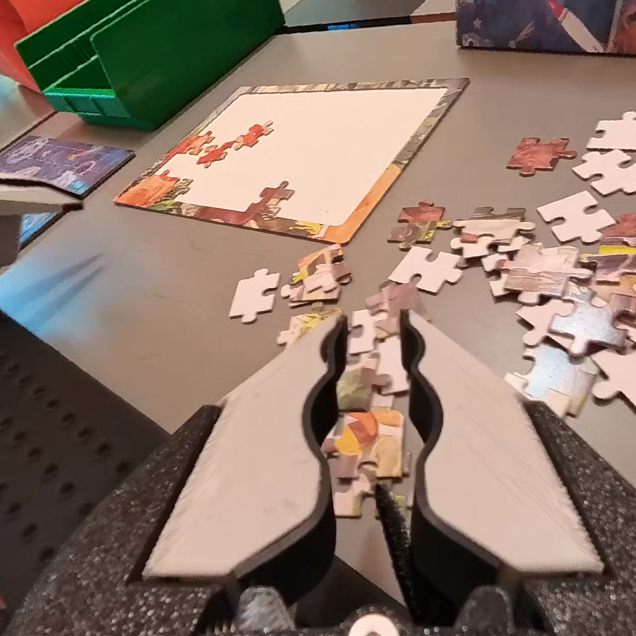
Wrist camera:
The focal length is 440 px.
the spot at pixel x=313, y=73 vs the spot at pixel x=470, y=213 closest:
the spot at pixel x=470, y=213
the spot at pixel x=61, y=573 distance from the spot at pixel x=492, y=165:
32.6 centimeters
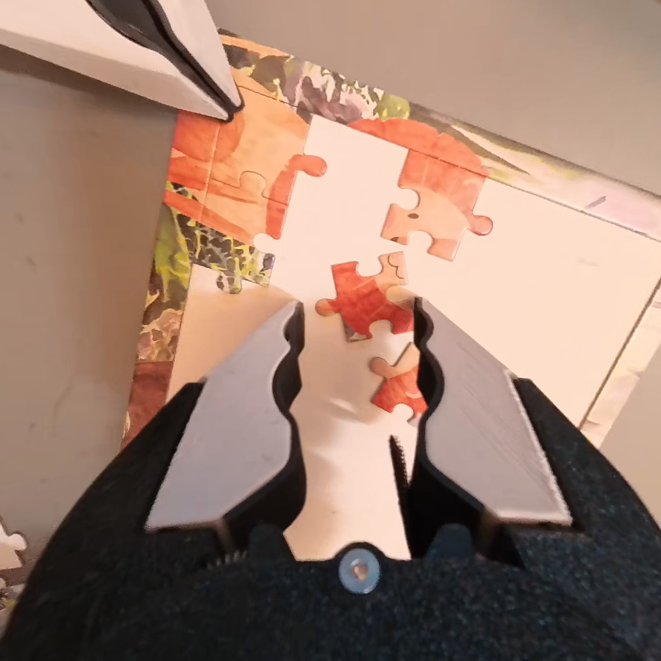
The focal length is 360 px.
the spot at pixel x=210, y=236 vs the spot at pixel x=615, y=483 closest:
the spot at pixel x=615, y=483
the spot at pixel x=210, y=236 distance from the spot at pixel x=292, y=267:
3.5 centimeters
